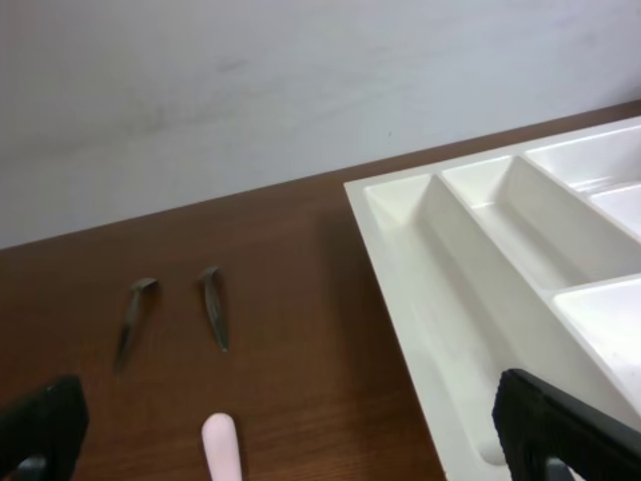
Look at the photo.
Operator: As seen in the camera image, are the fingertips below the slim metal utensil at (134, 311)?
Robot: Yes
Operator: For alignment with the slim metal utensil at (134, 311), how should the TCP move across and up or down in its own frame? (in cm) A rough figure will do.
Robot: Left by 16 centimeters / down by 18 centimeters
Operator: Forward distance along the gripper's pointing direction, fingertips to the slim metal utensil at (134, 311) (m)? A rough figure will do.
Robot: ~0.29 meters
